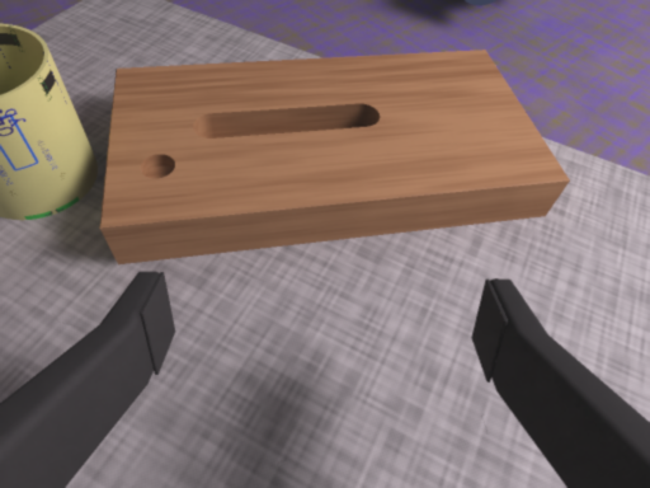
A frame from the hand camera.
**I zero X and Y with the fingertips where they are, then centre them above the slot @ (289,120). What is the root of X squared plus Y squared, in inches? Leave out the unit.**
4

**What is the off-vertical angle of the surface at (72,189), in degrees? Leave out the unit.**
0

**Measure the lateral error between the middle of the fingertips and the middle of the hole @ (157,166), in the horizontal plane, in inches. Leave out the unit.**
4

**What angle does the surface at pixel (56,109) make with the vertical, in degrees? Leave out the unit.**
0

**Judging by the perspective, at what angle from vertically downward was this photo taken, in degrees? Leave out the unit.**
36

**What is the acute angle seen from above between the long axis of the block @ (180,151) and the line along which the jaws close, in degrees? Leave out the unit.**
12

